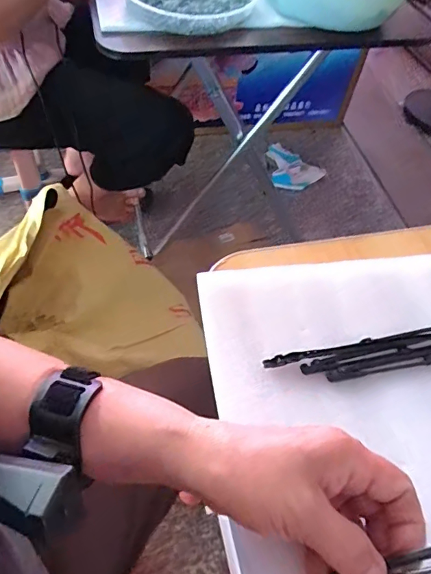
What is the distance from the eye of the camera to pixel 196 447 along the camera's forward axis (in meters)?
0.254

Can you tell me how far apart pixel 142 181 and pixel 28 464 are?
920 millimetres

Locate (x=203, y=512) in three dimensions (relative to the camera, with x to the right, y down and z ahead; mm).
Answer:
(-26, 448, 942)

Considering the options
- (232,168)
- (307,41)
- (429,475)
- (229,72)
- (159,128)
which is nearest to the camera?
(429,475)

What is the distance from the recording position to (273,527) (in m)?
0.238

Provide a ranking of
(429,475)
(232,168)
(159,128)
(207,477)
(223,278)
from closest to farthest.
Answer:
(207,477), (429,475), (223,278), (159,128), (232,168)

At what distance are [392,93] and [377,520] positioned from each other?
6.456 feet

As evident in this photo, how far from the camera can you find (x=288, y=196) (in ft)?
4.978

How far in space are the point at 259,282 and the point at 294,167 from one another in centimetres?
127.7

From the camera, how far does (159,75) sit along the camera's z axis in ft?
3.924

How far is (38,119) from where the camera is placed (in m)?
0.848

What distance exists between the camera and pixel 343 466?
25.0 centimetres

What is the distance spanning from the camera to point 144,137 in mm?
989

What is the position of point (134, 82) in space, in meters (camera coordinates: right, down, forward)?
(-0.156, -0.394, 0.840)

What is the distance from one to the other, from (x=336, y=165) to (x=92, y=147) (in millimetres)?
971

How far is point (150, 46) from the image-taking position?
25.89 inches

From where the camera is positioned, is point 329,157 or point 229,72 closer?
point 229,72

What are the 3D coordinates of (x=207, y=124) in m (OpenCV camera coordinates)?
(-0.030, -0.585, 1.583)

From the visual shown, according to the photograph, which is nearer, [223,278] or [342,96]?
[223,278]

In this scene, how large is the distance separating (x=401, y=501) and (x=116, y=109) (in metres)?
0.843

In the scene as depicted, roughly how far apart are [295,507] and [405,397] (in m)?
0.154

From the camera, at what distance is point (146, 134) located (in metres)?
0.984

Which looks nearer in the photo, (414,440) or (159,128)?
(414,440)
